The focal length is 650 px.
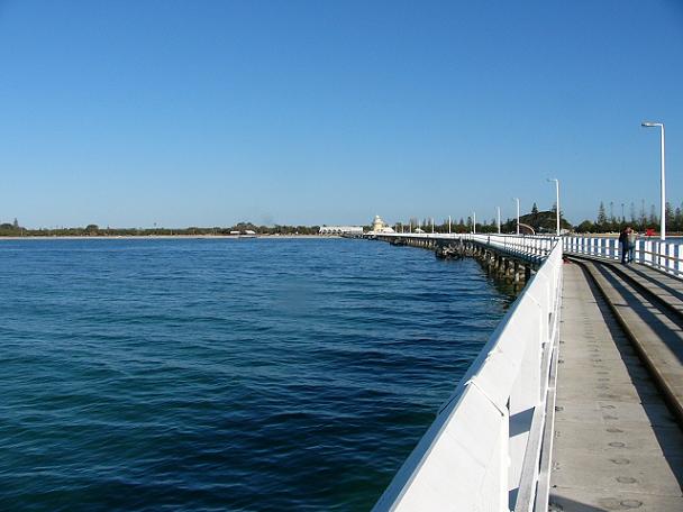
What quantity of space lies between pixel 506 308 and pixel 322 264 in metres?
42.9

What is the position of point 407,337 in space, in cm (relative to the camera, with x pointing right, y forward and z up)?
(216, 2150, -268)

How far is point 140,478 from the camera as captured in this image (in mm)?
9625

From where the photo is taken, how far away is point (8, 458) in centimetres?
1073

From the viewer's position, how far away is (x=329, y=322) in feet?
81.3

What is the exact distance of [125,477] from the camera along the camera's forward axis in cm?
970

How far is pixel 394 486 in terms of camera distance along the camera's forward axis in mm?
1610

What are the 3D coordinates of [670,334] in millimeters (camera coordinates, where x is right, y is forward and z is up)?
(4995, 9945, -1187)

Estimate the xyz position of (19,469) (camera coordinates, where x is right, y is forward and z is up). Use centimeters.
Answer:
(-503, 1023, -334)

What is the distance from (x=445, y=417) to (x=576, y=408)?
4563 millimetres

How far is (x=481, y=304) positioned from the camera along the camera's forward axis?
31750 millimetres

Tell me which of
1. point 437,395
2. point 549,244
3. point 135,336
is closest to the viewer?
point 437,395

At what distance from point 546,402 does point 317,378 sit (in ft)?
32.7

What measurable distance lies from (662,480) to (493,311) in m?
25.3

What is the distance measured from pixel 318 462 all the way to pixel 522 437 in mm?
6962

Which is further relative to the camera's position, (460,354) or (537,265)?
(537,265)

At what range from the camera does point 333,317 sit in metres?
26.6

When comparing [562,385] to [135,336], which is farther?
[135,336]

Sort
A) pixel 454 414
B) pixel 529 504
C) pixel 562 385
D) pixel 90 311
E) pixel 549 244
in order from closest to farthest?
1. pixel 454 414
2. pixel 529 504
3. pixel 562 385
4. pixel 90 311
5. pixel 549 244

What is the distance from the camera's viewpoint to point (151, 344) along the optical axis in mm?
20844

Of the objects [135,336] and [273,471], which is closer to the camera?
[273,471]

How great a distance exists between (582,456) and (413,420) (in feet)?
24.9

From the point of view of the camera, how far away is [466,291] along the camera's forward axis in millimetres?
39188
